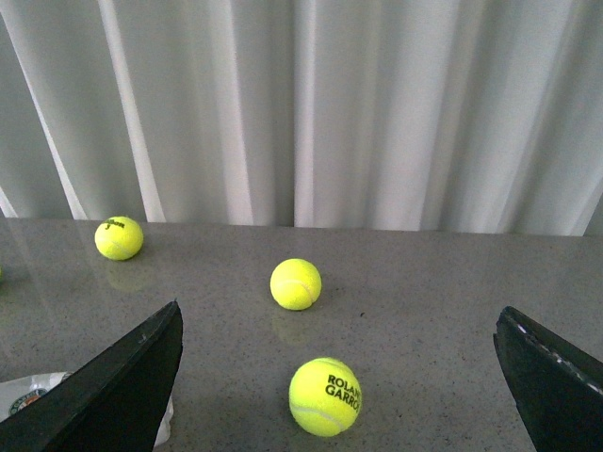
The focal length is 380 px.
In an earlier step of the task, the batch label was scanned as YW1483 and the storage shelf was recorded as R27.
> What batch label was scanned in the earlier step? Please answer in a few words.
Batch label YW1483.
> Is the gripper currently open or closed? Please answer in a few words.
The gripper is open.
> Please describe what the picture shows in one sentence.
The picture shows several yellow tennis balls and a partly visible white or silver object on a dark grey surface in front of a pale curtain, with two black gripper fingers at the lower edges.
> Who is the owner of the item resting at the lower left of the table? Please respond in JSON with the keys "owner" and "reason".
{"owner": null, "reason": "Ownership cannot be determined from a photograph."}
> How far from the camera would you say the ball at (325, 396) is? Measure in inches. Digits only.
13
